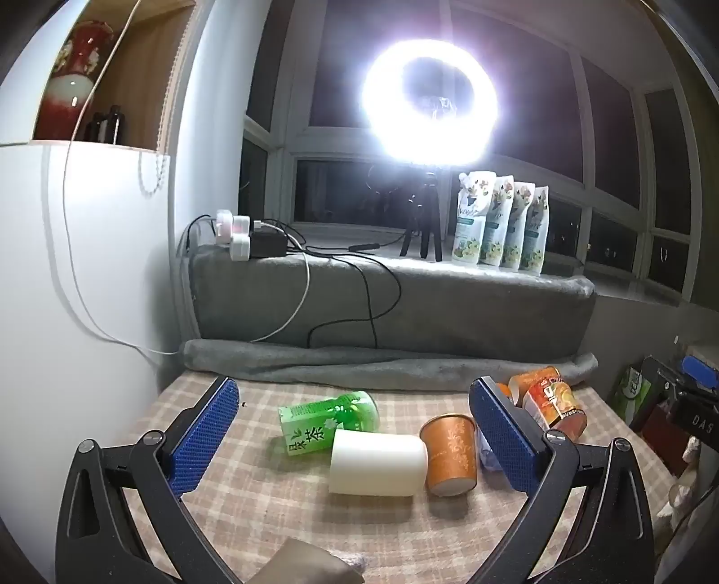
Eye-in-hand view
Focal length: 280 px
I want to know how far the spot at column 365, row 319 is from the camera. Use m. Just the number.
0.451

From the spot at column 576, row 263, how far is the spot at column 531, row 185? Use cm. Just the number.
102.1

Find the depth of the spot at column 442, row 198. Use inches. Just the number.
44.7

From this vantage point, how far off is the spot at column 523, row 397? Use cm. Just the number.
36.2

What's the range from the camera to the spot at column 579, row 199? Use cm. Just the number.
104.7

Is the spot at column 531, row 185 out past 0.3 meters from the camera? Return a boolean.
true

